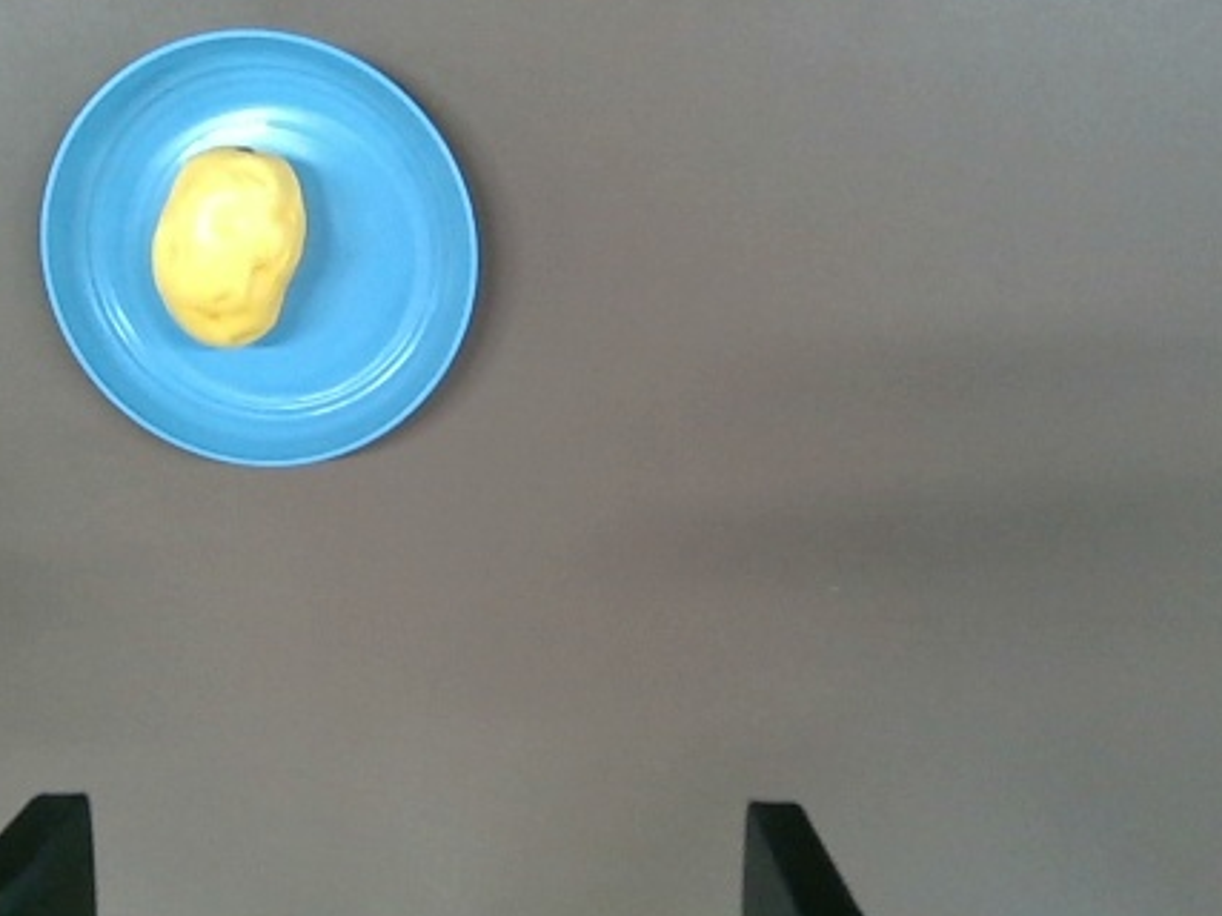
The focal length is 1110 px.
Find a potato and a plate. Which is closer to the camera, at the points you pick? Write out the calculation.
Potato: at (230, 247), depth ≈ 47.8 cm
Plate: at (384, 287), depth ≈ 53.1 cm
Compare the depths: 47.8 < 53.1
Closer to the camera: potato
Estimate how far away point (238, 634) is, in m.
0.58
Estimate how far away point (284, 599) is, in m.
0.58
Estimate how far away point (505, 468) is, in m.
0.56
